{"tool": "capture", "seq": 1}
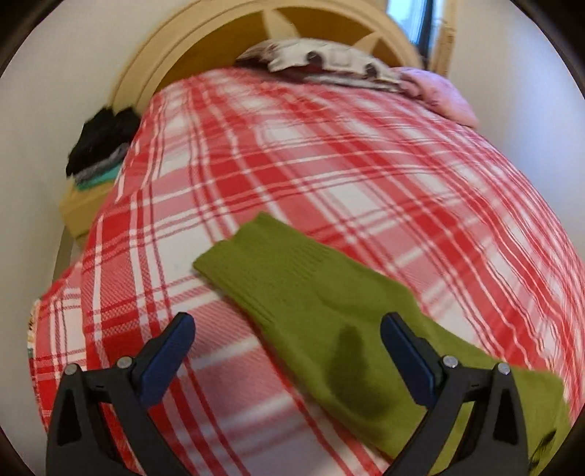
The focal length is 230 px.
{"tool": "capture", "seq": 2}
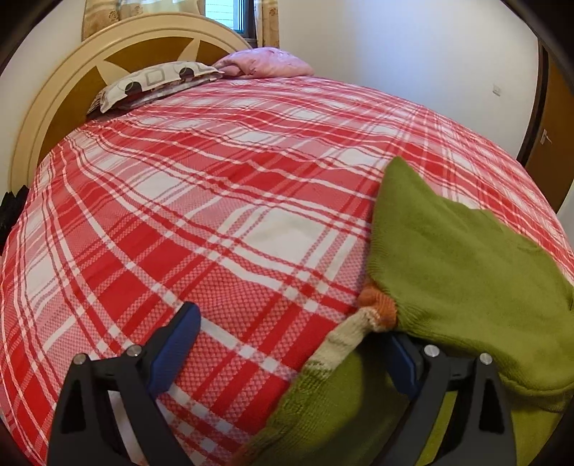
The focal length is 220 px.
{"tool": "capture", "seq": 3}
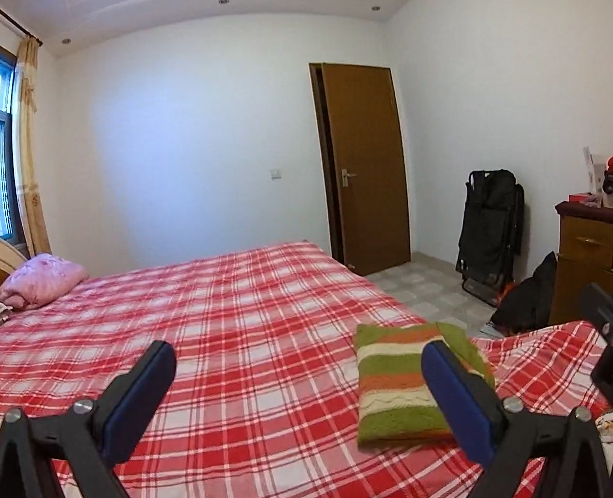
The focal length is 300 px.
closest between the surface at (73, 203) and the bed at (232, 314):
the bed at (232, 314)
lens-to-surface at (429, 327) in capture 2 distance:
3.2 inches
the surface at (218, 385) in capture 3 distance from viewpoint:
18.2 inches
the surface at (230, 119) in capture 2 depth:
14.1 inches
